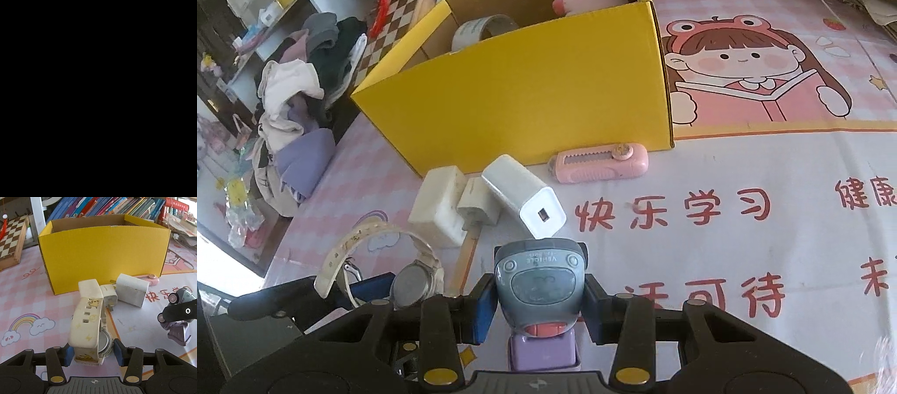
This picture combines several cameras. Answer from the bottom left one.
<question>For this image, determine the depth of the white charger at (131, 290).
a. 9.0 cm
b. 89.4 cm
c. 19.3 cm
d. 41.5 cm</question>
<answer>c</answer>
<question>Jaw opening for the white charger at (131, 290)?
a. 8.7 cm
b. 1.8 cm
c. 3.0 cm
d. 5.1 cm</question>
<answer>d</answer>
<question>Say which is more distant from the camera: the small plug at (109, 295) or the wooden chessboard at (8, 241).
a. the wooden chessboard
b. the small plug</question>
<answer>a</answer>
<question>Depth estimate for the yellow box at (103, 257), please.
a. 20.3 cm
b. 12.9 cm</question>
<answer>a</answer>
